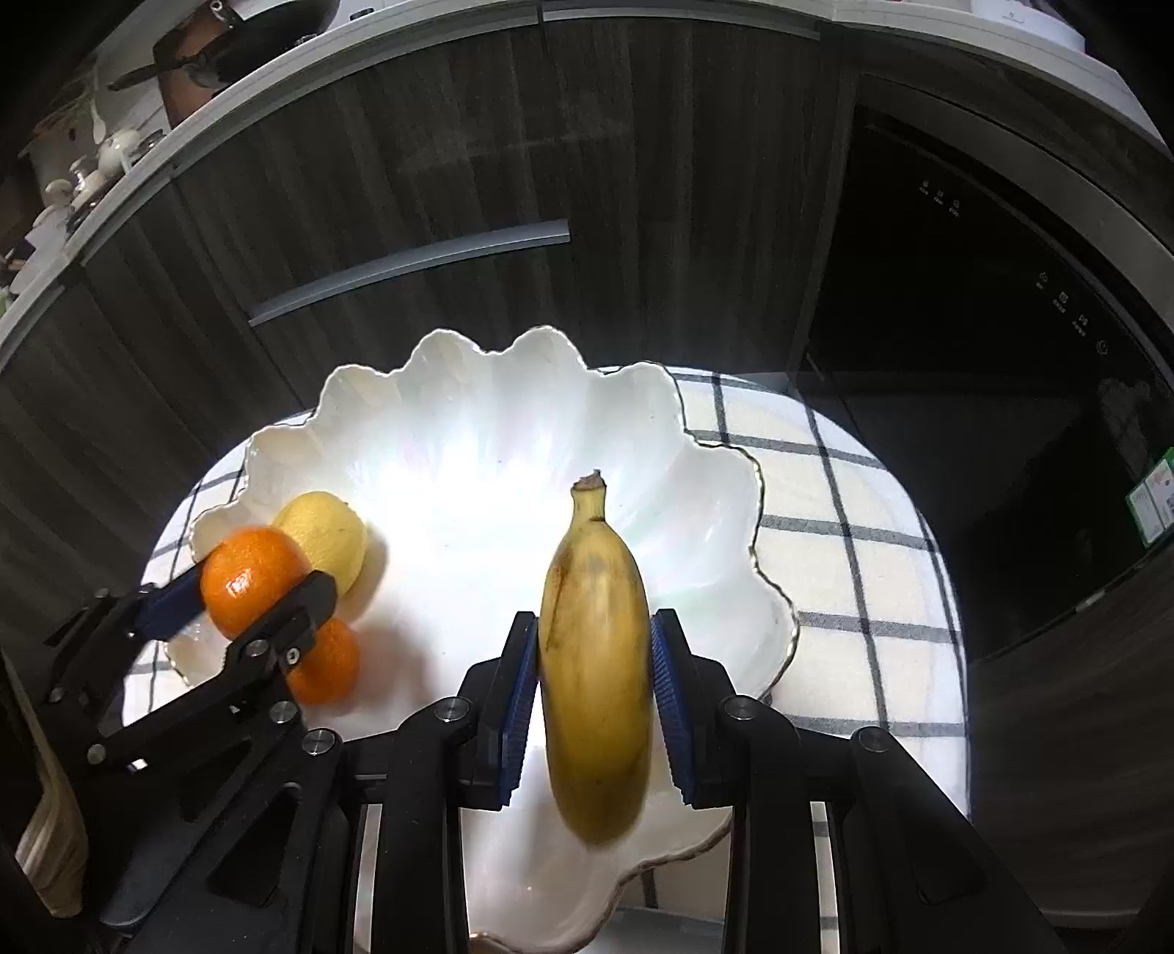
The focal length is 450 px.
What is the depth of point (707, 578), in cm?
17.4
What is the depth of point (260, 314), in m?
0.590
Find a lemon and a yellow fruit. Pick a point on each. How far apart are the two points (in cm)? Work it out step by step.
Lemon: pixel (328, 531), depth ~ 18.7 cm
Yellow fruit: pixel (593, 624), depth ~ 10.1 cm
Offset in the image plane ~ 12.6 cm
Depth offset = 18.7 - 10.1 = 8.6 cm
Distance = sqrt(offset in the image plane**2 + depth offset**2) = sqrt(12.6**2 + 8.6**2) = 15.3 cm
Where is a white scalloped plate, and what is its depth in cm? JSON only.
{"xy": [458, 455], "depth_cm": 24.7}
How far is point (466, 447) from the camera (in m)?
0.246
